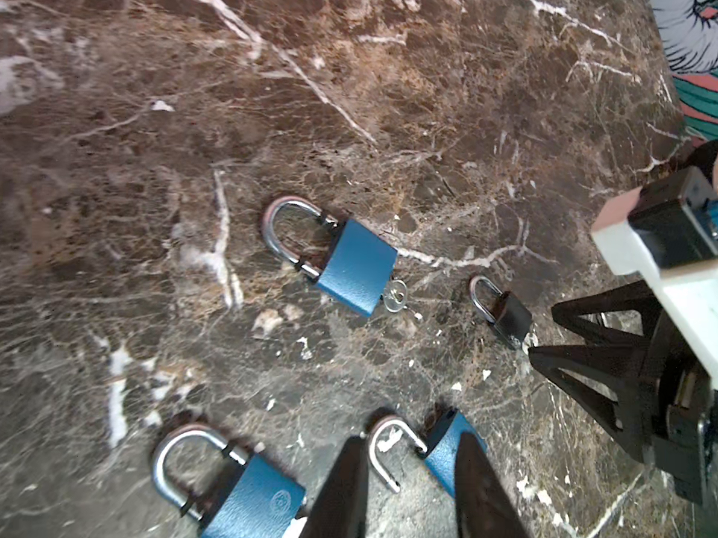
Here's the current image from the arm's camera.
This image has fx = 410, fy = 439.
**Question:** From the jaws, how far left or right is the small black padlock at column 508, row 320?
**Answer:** It comes to 80 millimetres right.

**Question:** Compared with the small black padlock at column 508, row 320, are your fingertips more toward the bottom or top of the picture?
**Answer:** The fingertips are closer to the bottom edge than the small black padlock at column 508, row 320.

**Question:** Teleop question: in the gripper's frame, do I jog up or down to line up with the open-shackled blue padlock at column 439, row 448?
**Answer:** Shift down.

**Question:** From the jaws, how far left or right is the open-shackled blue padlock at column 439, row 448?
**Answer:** It comes to 23 millimetres right.

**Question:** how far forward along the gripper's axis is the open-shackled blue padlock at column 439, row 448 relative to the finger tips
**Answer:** 103 millimetres forward.

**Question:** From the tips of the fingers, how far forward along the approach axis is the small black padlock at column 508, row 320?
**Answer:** Still 180 millimetres.

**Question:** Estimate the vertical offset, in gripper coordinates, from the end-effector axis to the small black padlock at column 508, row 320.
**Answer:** The gripper should go 110 millimetres down.

